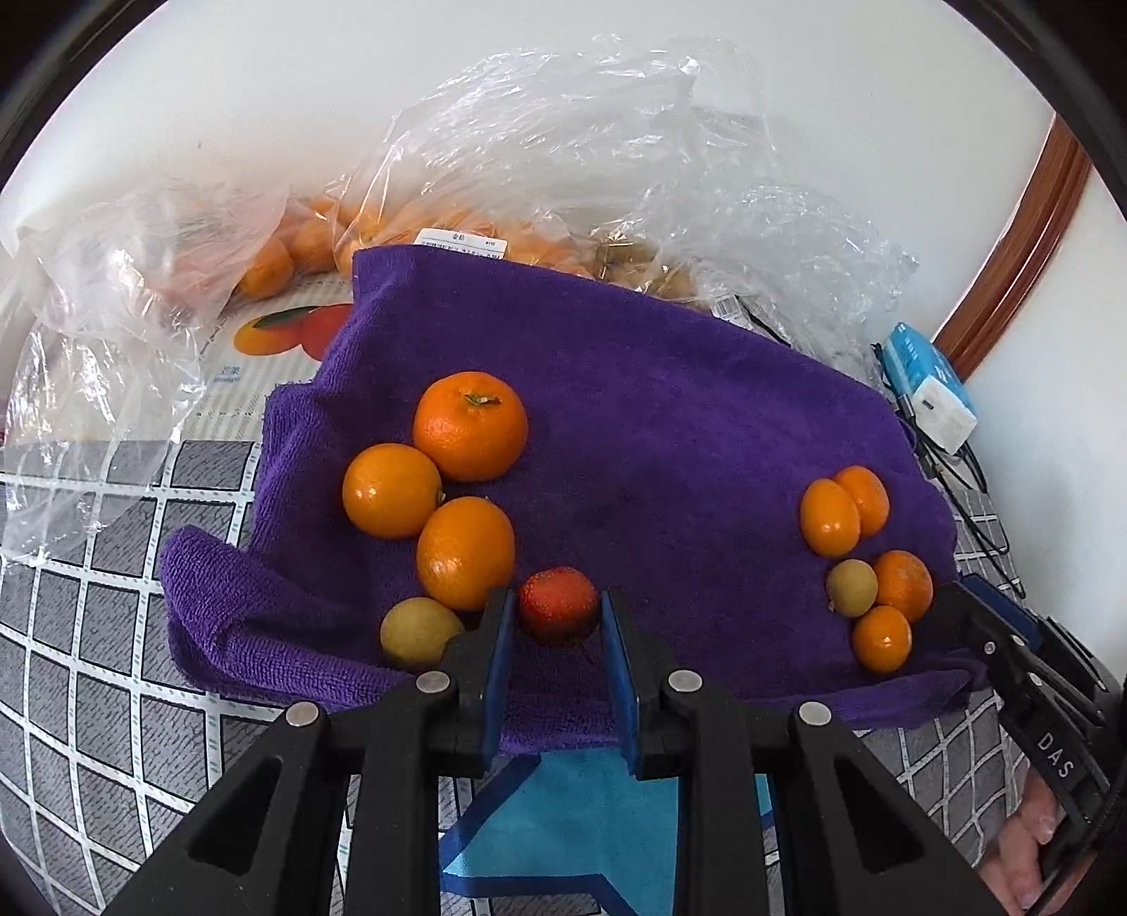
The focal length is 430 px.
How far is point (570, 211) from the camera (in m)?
0.24
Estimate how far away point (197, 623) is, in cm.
8.1
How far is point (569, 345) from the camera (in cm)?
21.7
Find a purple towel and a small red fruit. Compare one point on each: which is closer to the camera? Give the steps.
Purple towel: pixel (678, 434), depth ≈ 20.7 cm
Small red fruit: pixel (557, 611), depth ≈ 10.9 cm
Comparison: 10.9 < 20.7
Closer: small red fruit
